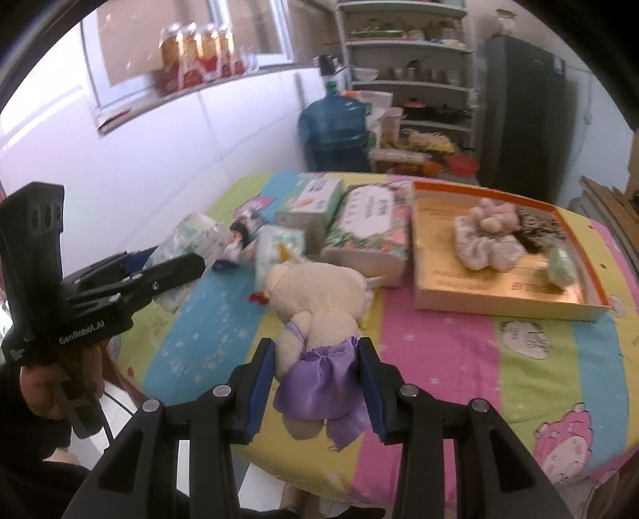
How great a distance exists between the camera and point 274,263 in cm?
25.6

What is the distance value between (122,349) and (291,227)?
30.7 cm

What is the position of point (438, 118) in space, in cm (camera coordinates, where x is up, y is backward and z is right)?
(128.5, -146.9, 97.8)

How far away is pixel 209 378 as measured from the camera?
8.93 inches

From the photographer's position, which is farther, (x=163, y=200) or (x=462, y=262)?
(x=163, y=200)

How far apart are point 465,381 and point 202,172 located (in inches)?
23.39

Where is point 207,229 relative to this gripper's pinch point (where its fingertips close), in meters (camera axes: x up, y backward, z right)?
(0.072, -0.029, -0.078)

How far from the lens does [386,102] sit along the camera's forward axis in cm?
103.5

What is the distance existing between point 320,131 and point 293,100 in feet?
0.602

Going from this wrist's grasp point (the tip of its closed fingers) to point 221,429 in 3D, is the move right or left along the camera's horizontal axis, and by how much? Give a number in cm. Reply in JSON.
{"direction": "left", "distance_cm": 3.0}

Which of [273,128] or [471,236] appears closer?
[471,236]

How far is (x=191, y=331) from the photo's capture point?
27.3 cm

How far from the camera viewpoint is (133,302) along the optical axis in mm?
110

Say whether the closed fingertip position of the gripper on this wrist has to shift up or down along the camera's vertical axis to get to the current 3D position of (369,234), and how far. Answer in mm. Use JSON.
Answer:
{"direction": "up", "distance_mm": 81}

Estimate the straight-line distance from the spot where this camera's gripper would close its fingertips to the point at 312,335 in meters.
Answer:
0.016

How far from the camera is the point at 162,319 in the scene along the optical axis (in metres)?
0.294

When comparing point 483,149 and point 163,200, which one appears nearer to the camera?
point 163,200

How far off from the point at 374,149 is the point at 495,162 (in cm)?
125.3

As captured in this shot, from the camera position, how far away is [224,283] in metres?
0.319

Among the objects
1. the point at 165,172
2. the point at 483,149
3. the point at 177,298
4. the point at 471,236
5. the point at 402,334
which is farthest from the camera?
the point at 483,149

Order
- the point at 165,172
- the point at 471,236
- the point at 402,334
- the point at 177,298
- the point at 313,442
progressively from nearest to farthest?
the point at 177,298 → the point at 313,442 → the point at 402,334 → the point at 471,236 → the point at 165,172

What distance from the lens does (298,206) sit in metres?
0.288

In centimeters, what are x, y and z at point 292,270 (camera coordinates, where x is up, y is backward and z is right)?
(0.5, -14.1, -1.3)

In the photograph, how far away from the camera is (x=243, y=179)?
1.821 ft

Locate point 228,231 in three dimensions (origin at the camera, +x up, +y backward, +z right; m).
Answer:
(0.034, -0.169, -0.064)

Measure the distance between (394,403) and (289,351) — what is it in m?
0.058

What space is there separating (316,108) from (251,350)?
0.979 metres
